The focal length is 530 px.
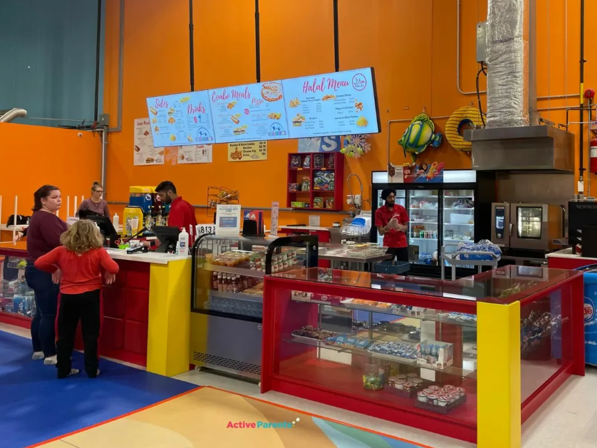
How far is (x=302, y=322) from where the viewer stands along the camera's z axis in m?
4.19

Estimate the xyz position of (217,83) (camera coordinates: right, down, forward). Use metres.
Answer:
(-1.60, -2.77, 10.50)

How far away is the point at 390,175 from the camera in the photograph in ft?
27.1

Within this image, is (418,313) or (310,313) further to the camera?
(310,313)

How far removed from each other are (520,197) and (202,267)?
16.2 ft

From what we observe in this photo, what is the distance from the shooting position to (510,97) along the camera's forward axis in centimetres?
597

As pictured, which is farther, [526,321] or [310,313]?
[310,313]

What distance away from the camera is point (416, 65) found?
8399 mm

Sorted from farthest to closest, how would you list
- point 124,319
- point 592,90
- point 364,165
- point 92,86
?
point 92,86
point 364,165
point 592,90
point 124,319

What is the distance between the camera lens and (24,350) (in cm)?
498

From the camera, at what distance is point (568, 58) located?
7172 millimetres

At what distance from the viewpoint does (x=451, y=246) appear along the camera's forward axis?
6.43m

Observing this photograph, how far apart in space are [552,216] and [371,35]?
13.6 feet

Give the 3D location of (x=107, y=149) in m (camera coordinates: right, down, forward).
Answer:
(-4.43, -1.73, 12.31)

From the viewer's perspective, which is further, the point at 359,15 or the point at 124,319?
the point at 359,15

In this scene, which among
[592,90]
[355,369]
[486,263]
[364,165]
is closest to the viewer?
[355,369]

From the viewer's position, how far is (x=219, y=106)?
7494 mm

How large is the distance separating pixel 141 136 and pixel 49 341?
7.71 meters

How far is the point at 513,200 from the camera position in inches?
297

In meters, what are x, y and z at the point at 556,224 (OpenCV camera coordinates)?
(3.32, 0.01, 6.90)

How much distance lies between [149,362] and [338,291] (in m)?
1.84

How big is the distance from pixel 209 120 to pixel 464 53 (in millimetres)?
3926

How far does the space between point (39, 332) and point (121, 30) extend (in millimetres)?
9170
